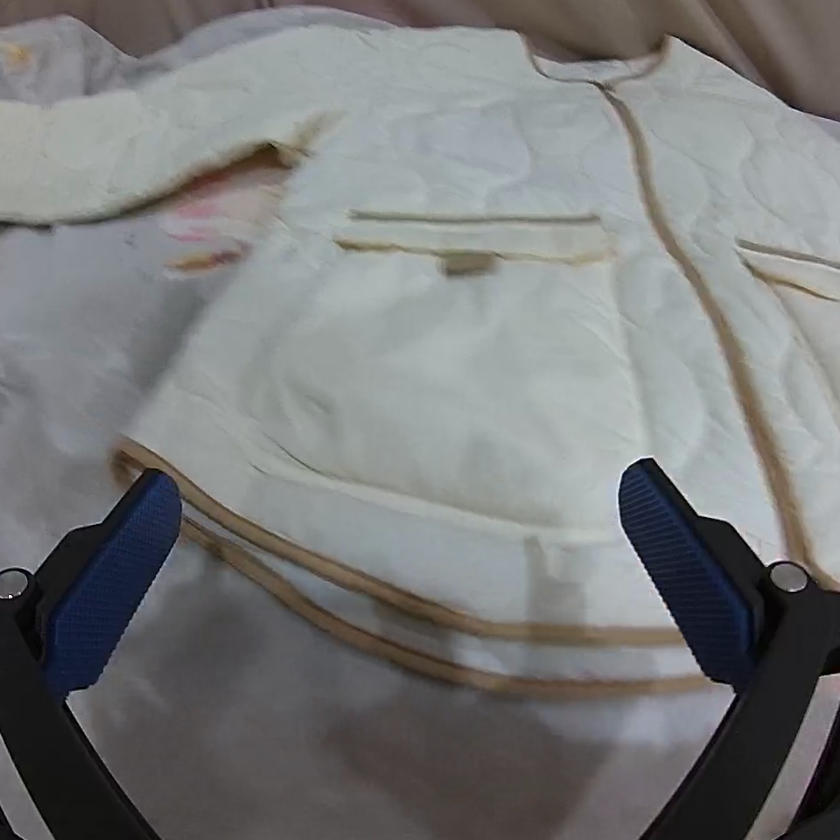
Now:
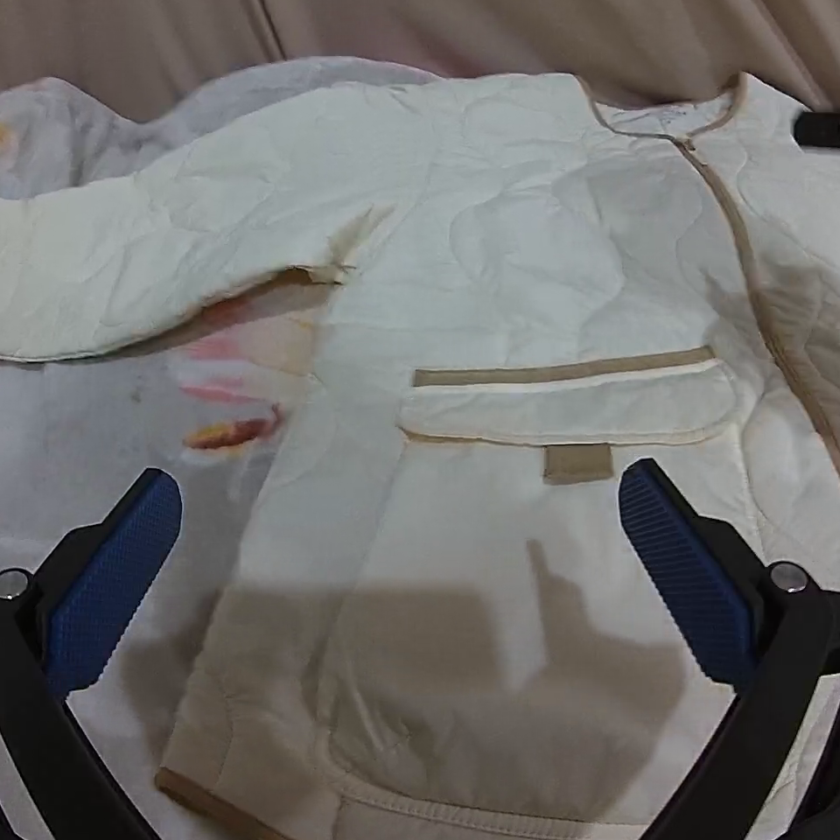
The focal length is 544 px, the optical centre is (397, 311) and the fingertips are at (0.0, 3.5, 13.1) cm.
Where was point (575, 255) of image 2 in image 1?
[492, 150]
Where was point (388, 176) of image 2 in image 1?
[348, 90]
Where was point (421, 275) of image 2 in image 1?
[365, 154]
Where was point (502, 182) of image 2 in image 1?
[440, 102]
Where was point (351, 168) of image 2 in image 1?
[318, 84]
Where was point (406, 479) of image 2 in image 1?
[337, 268]
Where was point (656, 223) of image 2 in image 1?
[565, 135]
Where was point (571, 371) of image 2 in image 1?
[476, 219]
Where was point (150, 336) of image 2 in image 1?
[146, 200]
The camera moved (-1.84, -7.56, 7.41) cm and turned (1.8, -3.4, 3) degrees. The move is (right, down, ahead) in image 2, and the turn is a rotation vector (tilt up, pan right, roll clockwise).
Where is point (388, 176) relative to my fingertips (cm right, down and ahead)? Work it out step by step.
In image 1: (348, 90)
Lens distortion: too large to triangulate
Depth ≈ 35.0 cm
Right of the camera ≈ -0.5 cm
Down from the camera ≈ -8.9 cm
Offset = (right, down, depth) - fingertips = (-0.5, -8.9, 35.0) - (0.0, 3.5, 13.1) = (-0.5, -12.4, 21.9) cm
Would the fingertips close on that exact spot? no
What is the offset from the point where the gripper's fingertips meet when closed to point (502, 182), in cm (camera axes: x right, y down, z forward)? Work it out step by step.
In image 1: (440, 102)
Lens distortion: too large to triangulate
Depth ≈ 35.7 cm
Right of the camera ≈ 7.1 cm
Down from the camera ≈ -8.7 cm
Offset = (right, down, depth) - fingertips = (7.1, -8.7, 35.7) - (0.0, 3.5, 13.1) = (7.1, -12.2, 22.6) cm
Would the fingertips close on that exact spot? no
